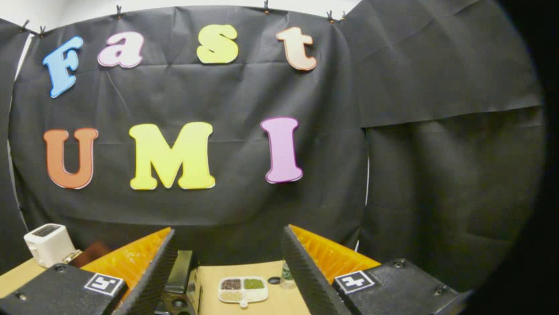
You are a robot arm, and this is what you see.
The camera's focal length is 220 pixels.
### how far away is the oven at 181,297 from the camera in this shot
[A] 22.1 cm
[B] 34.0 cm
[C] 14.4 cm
B

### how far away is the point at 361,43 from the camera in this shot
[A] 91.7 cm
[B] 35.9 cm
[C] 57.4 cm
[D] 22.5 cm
A

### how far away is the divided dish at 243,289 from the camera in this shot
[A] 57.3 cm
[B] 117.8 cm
A

